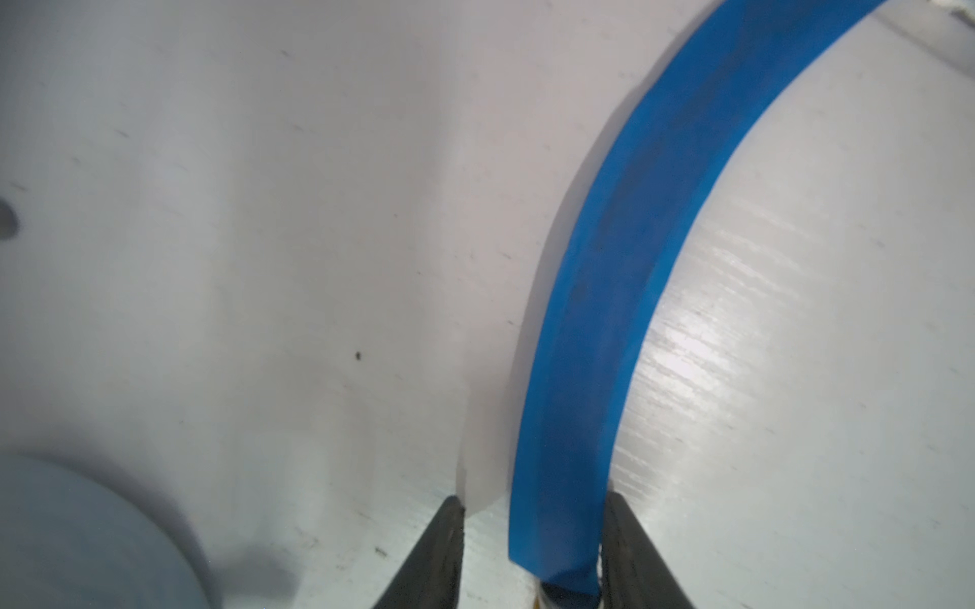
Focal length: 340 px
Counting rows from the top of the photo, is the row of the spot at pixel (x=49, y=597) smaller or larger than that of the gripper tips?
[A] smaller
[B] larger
B
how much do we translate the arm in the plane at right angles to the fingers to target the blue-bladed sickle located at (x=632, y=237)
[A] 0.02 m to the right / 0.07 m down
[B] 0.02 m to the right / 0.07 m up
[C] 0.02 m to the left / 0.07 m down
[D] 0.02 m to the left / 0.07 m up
B
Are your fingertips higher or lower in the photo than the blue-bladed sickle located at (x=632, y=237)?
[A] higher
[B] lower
B
